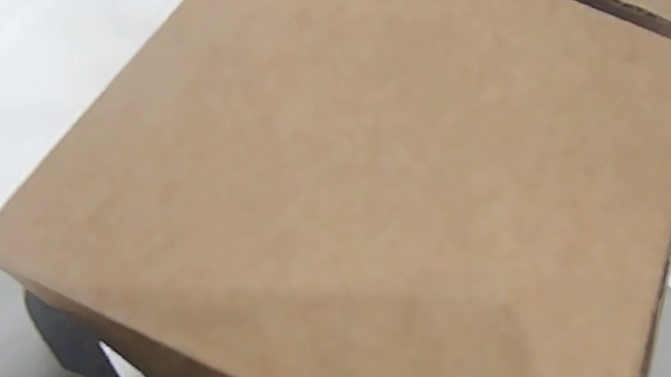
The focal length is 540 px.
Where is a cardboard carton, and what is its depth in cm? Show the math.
Position in the image: (377, 201)
Opposite edges: (111, 84), (661, 289)
Apparent size = √((661 − 111)² + (289 − 84)²) = 587 px
Real size ≈ 10.0 cm
Depth = focal length × real size / apparent size = 540 × 10.0 / 587 = 9.2 cm
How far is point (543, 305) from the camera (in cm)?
8.1
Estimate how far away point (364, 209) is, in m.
0.09
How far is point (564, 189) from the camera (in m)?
0.09
